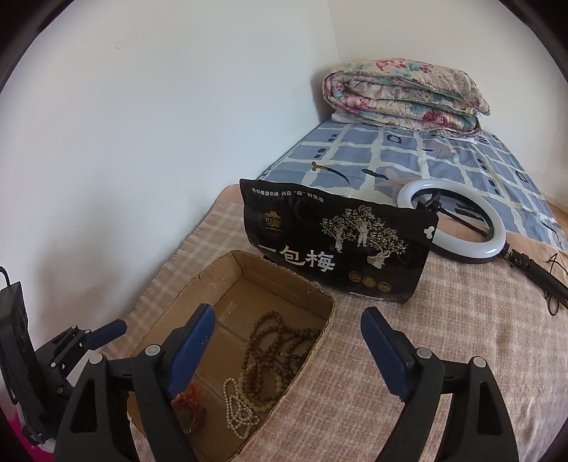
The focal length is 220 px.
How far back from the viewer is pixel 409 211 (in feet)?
0.582

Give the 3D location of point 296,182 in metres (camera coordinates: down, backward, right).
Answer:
(-0.166, -0.544, 0.029)

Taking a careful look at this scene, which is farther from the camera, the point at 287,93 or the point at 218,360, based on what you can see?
the point at 287,93

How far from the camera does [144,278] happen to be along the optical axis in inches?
14.51

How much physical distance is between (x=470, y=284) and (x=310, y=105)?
892mm

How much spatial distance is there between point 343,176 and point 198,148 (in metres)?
0.357

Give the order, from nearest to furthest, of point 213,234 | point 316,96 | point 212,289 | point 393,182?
1. point 212,289
2. point 213,234
3. point 393,182
4. point 316,96

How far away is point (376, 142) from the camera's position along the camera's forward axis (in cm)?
65.6

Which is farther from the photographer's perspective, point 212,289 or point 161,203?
point 161,203

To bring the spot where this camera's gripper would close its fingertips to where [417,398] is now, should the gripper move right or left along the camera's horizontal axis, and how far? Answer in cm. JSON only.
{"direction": "right", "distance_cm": 4.2}

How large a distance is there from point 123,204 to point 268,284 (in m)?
0.289

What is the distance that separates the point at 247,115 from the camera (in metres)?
0.513

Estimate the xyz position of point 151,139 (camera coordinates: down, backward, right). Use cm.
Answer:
(-19.8, -31.1, -24.6)

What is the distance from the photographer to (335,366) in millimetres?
227

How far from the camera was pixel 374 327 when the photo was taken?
9.3 cm

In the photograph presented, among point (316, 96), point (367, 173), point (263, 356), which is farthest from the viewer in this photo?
point (316, 96)

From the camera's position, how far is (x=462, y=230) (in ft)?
1.053

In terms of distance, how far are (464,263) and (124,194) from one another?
1.937 ft

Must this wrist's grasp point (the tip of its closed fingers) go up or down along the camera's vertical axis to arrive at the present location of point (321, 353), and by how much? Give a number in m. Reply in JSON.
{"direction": "down", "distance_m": 0.093}

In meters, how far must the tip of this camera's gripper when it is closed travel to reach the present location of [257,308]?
0.176

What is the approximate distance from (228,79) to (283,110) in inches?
10.94

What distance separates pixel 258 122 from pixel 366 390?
662 millimetres

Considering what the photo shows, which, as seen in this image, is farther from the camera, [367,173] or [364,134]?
[364,134]

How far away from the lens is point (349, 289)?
0.277m

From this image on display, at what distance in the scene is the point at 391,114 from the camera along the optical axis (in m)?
0.728

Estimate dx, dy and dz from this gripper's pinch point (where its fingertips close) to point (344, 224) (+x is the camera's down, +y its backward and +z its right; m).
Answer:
(-0.061, -0.098, 0.062)

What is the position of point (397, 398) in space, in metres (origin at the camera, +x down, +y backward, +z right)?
(0.172, -0.180, 0.127)
